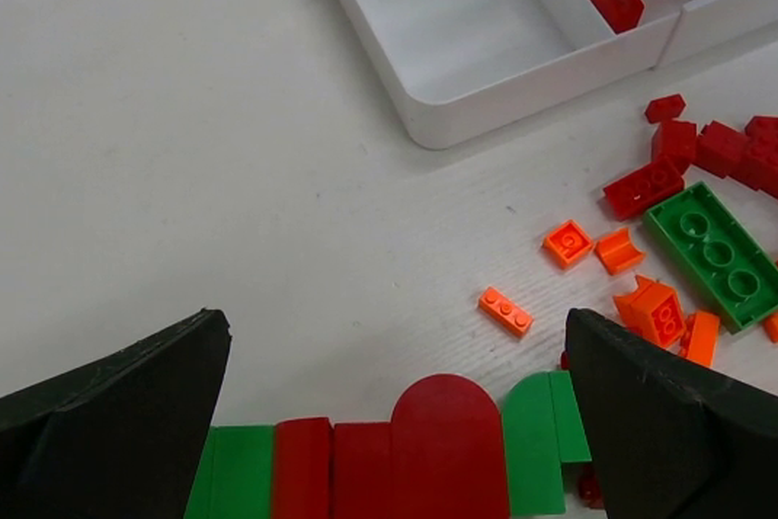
Someone wants to drag the green brick @ 716,252 to the green lego @ 570,432. Do they drag it right or left in the picture?

Left.

In the picture, does the path from the red lego @ 653,182 to the green lego @ 570,432 go down or up?

Down.

As pictured, are the gripper fingers to the right or the left of the red lego @ 653,182?

Left.

In the photo, compared with the green lego @ 570,432, is the green brick @ 716,252 down or up?

Up.

do the fingertips undershoot the red lego @ 653,182 when the gripper goes 140 mm forward?

No.

